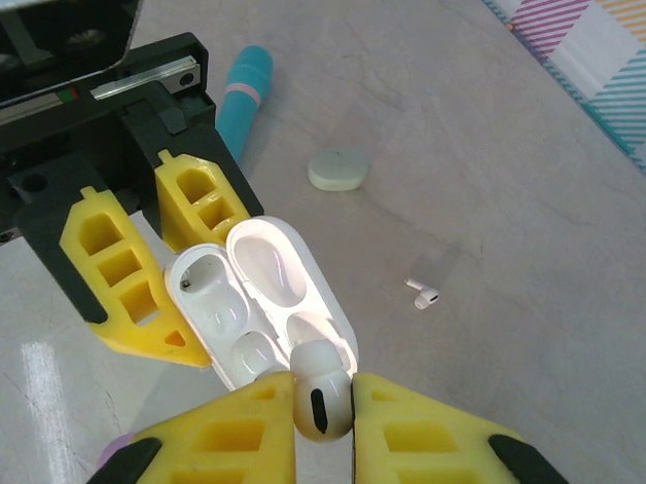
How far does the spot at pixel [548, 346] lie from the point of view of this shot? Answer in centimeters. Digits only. 36.9
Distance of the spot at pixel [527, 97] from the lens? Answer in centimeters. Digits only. 52.4
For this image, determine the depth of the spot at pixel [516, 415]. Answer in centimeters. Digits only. 33.6
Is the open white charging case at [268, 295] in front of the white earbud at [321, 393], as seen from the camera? nope
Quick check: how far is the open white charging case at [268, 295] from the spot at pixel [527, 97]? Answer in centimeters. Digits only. 53.2
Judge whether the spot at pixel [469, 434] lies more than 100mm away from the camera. nope
